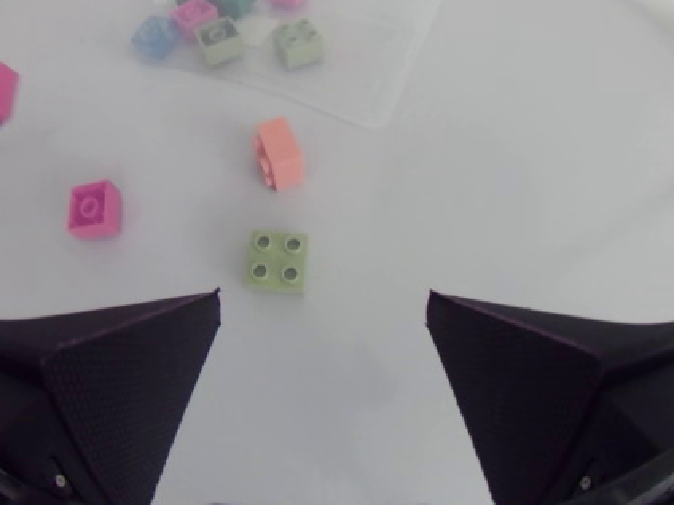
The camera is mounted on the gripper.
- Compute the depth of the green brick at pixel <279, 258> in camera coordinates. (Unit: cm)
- Roughly 18.8 centimeters.
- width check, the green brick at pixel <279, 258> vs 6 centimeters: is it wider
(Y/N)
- N
